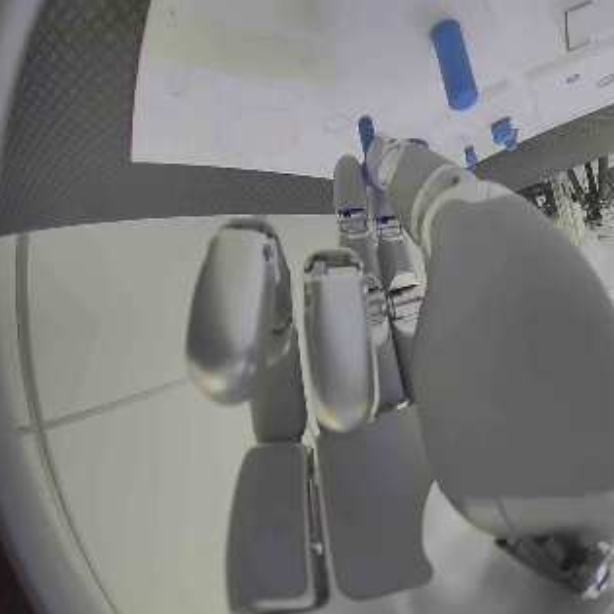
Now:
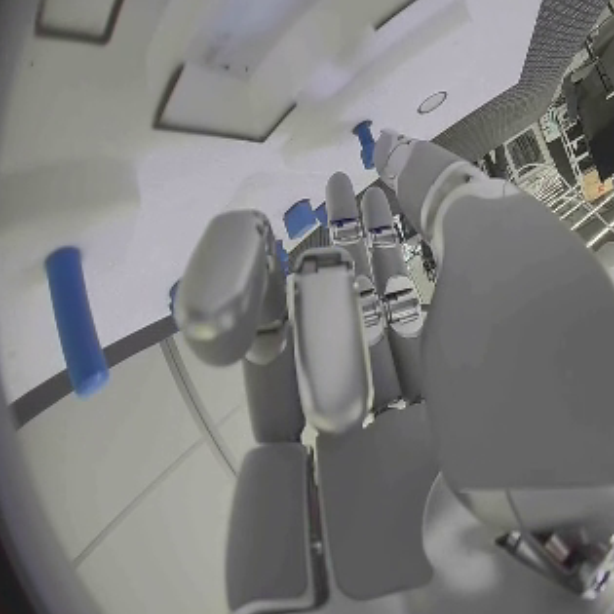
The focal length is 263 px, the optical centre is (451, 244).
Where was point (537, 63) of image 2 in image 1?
out of view
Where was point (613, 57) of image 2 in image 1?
out of view
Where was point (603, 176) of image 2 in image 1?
out of view
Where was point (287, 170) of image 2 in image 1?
[520, 70]
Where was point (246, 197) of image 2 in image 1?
[488, 75]
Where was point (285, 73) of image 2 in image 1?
out of view
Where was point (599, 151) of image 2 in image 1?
out of view
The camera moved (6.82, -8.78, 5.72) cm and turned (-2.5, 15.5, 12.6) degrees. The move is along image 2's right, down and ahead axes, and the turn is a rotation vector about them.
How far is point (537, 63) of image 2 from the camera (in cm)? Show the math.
Match in image 1: out of view, so can't triangulate
Depth ≈ 22.1 cm
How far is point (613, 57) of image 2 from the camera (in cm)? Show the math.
Match in image 1: out of view, so can't triangulate
Depth ≈ 124.7 cm
